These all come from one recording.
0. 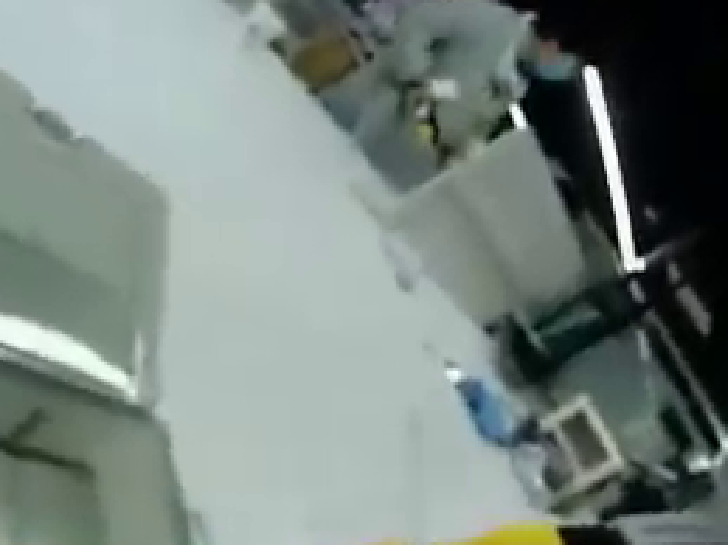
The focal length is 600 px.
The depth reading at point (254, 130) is 80.5 centimeters.
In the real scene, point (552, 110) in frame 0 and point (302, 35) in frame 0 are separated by 244.0 centimeters, point to point.
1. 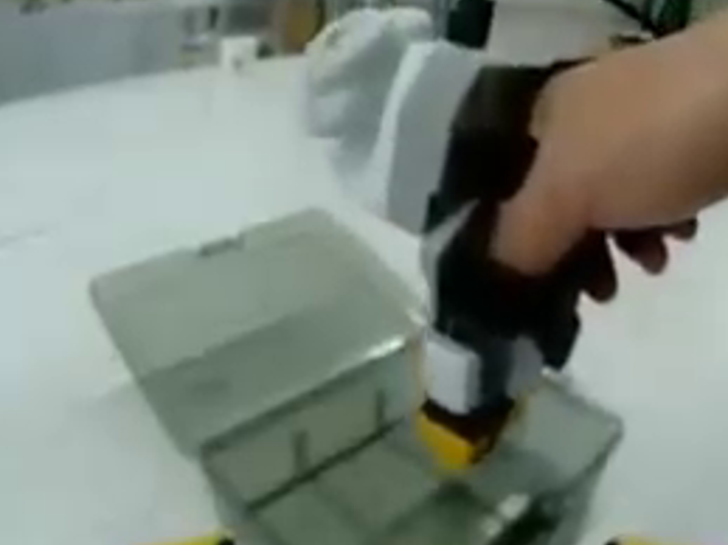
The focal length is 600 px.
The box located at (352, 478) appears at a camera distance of 28.7 centimeters.
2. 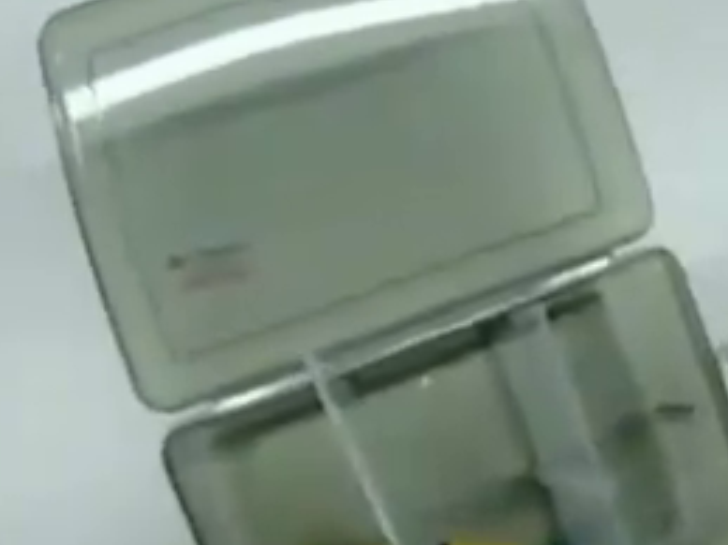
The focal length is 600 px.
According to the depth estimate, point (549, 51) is 18.1 centimeters from the camera.
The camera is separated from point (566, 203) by 17.8 centimeters.
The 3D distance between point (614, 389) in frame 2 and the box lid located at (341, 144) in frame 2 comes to 13.3 centimeters.
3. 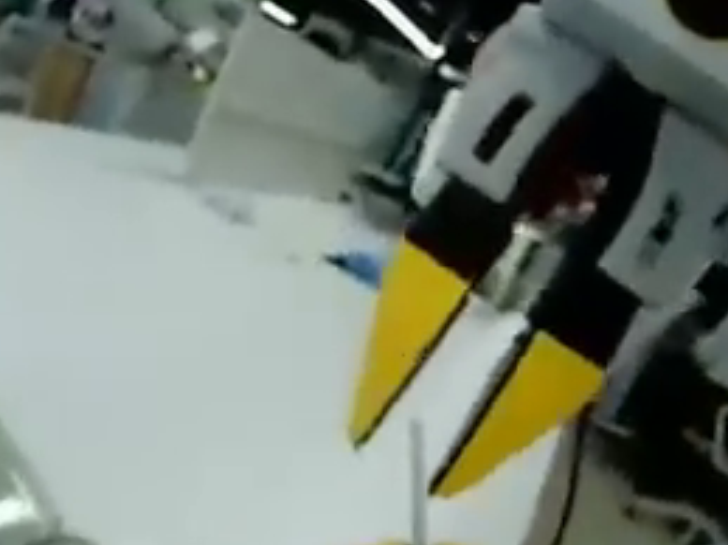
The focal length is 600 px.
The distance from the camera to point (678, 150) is 14.9 centimeters.
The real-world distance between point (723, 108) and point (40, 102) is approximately 322.9 centimeters.
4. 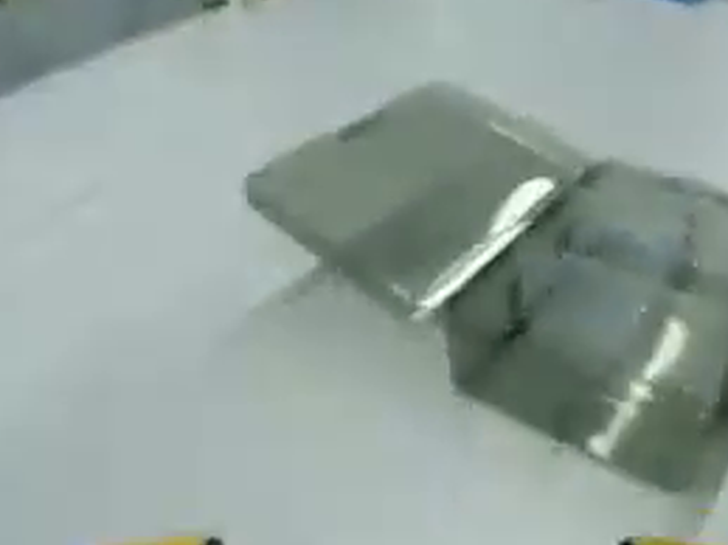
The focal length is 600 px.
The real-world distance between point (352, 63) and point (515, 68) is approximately 19.3 centimeters.
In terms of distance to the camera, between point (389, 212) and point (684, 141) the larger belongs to point (684, 141).
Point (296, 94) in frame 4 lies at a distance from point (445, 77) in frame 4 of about 15.8 centimeters.
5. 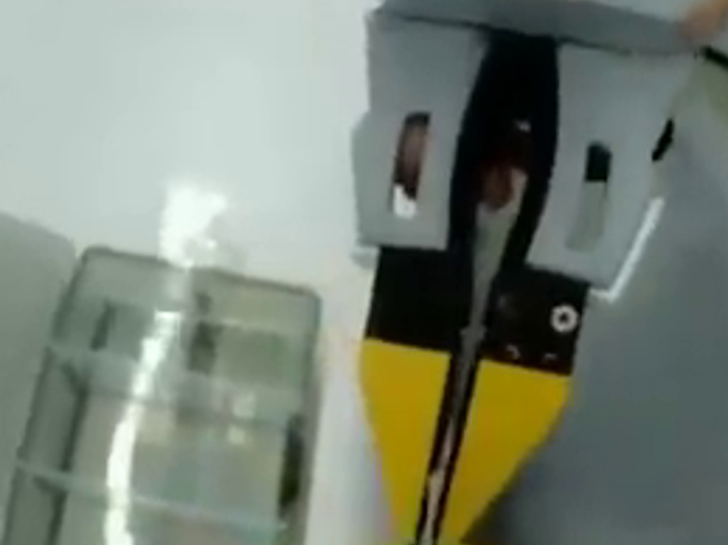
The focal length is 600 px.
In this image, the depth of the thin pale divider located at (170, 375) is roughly 28.9 centimeters.
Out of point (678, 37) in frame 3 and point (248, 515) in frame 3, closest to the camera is point (678, 37) in frame 3.
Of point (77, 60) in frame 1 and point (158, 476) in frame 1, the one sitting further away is point (77, 60) in frame 1.
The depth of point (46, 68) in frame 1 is 102.5 centimeters.
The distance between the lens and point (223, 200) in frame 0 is 56.8 centimeters.
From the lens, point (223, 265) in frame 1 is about 34.1 centimeters away.
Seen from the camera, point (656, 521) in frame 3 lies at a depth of 248.0 centimeters.
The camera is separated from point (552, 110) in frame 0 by 453.2 centimeters.
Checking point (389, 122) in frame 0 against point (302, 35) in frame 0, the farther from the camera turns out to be point (302, 35) in frame 0.
